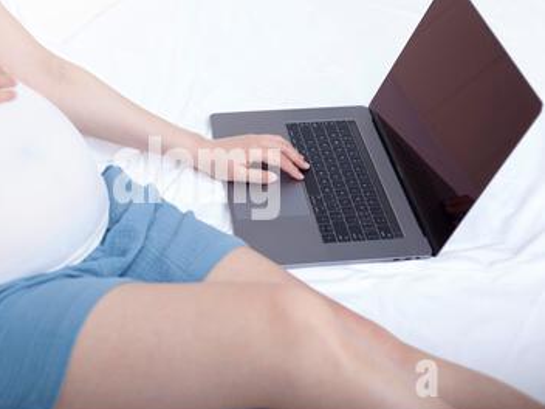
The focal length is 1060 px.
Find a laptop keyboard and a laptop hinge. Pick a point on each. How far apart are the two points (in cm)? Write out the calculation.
Laptop keyboard: pixel (344, 183), depth ≈ 144.1 cm
Laptop hinge: pixel (404, 183), depth ≈ 143.1 cm
Gap in the image plane ≈ 8.0 cm
Depth gap = 144.1 − 143.1 = 1.0 cm
Distance = √(gap in the image plane² + depth gap²) = √(8.0² + 1.0²) = 8.1 cm
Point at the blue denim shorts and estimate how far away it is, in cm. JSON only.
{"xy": [41, 316], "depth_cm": 110.5}
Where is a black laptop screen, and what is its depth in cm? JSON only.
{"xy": [451, 112], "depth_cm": 137.8}
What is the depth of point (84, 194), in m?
1.24
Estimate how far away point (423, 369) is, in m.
1.14
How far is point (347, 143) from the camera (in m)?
1.52
